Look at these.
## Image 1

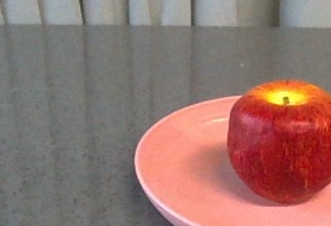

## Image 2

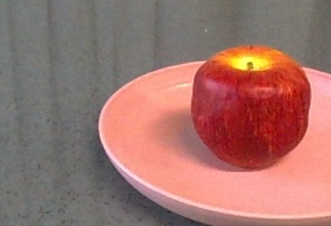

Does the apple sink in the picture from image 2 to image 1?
yes
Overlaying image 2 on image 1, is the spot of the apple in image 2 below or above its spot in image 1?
above
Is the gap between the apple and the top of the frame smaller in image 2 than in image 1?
yes
